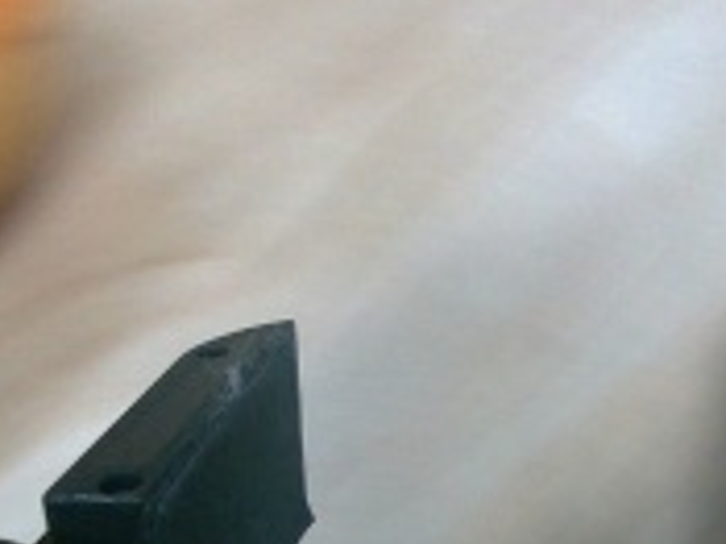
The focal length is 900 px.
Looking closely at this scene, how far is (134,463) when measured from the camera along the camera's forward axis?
72mm

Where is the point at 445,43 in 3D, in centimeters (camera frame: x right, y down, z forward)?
(2.0, -5.2, 21.0)

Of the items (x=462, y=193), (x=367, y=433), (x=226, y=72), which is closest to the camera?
(x=367, y=433)

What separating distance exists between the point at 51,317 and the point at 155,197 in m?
0.03

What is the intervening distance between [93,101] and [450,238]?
0.09 metres

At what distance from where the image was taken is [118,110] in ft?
0.70

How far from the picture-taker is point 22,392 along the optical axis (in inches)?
7.32

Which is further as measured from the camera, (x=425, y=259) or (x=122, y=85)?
(x=122, y=85)

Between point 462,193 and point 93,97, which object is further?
point 93,97

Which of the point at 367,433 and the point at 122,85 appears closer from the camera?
the point at 367,433

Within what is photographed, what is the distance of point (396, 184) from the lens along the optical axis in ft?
0.64

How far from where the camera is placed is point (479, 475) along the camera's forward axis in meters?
0.16

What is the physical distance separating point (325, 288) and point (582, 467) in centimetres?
6.3

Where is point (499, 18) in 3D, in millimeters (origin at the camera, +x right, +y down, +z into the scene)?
(32, -58, 211)

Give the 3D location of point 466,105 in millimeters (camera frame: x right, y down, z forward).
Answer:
(23, -36, 201)

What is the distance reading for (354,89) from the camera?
8.19 inches

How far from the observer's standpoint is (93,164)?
0.21 m

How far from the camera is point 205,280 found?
7.53 inches

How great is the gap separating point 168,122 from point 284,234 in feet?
0.13

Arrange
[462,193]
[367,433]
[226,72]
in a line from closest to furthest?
[367,433] → [462,193] → [226,72]

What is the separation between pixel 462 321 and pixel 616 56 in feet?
0.24

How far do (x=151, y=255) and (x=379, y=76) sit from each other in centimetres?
6.3

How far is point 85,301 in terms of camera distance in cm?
19.3
